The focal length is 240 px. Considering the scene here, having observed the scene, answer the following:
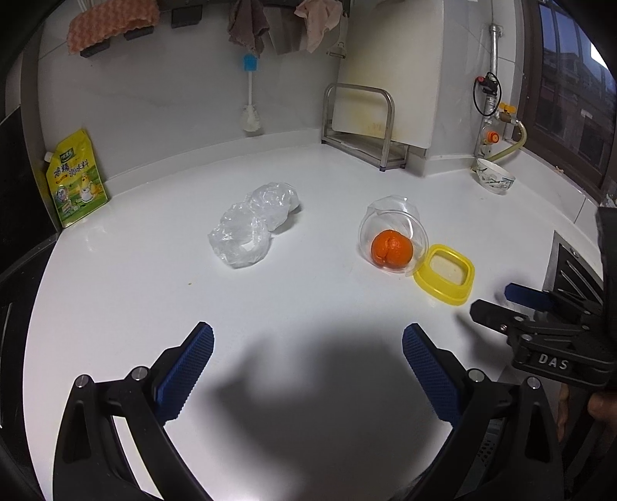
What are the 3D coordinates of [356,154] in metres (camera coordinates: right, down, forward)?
(0.107, -0.234, 0.490)

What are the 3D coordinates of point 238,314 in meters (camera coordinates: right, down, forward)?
(-0.059, 0.047, 0.190)

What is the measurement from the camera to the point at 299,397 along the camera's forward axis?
141 millimetres

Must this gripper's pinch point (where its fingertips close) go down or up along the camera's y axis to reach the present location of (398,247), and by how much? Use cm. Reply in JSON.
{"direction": "up", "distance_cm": 4.6}

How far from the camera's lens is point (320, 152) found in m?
0.507

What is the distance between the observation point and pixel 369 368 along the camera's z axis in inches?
6.24

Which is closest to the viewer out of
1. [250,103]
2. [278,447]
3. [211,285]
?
[278,447]

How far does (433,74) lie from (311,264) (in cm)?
39.3

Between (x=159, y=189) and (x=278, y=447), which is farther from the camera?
(x=159, y=189)

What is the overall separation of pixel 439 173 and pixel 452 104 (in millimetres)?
178

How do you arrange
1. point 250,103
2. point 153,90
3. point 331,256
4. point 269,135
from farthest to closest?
point 269,135, point 250,103, point 153,90, point 331,256

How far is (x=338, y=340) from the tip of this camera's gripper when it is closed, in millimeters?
59

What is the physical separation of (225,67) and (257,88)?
0.090m

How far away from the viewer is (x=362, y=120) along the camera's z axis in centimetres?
43.6

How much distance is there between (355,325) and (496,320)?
0.380 feet

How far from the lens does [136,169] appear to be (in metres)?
0.369

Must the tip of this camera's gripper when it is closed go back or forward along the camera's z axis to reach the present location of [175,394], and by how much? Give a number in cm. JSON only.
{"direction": "back", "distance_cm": 6.5}

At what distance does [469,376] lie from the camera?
6.1 centimetres

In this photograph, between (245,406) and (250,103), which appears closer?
(245,406)

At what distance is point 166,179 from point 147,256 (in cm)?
25.4

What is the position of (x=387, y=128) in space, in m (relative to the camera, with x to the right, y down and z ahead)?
(0.149, -0.245, 0.381)

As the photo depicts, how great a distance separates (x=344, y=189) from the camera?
1.213ft

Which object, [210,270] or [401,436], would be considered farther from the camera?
[210,270]

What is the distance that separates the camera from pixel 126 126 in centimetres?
30.7

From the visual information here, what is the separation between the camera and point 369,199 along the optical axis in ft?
1.143

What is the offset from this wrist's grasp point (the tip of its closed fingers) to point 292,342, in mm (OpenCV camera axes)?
(-12, 30, 44)

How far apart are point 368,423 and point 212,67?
581 millimetres
